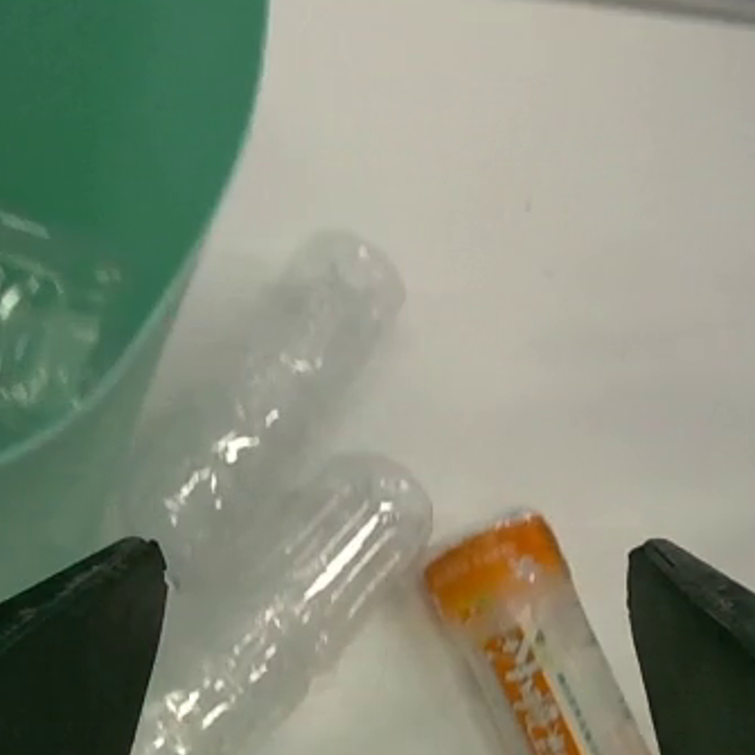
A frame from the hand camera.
Operator: If the mint-green plastic bin located at column 50, row 55 were dragged vertically to the bottom of the photo, would the bottom-right quarter contain it?
Robot: no
Operator: If this photo were flipped left-to-right, on which side would the mint-green plastic bin located at column 50, row 55 appear, right or left?
Robot: right
